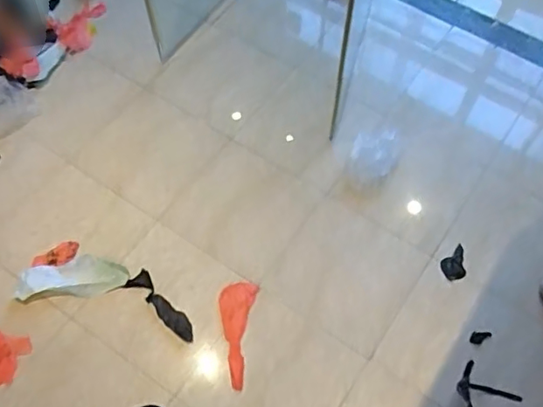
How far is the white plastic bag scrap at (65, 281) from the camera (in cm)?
128.2
